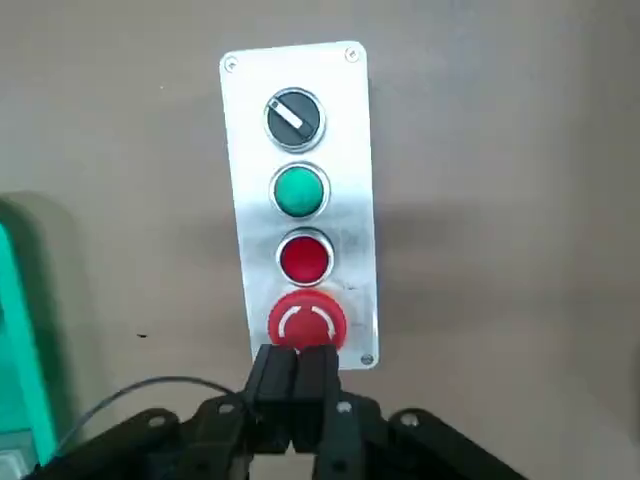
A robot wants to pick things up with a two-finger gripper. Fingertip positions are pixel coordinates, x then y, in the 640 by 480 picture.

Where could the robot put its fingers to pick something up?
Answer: [[254, 156], [335, 83]]

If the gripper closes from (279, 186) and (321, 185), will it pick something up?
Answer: No

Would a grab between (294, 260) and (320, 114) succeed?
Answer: No

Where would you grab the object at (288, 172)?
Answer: [[250, 188], [351, 189]]

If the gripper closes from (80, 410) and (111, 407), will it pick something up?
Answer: No

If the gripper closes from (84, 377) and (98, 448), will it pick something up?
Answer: Yes

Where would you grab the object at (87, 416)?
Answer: [[83, 397], [107, 421]]

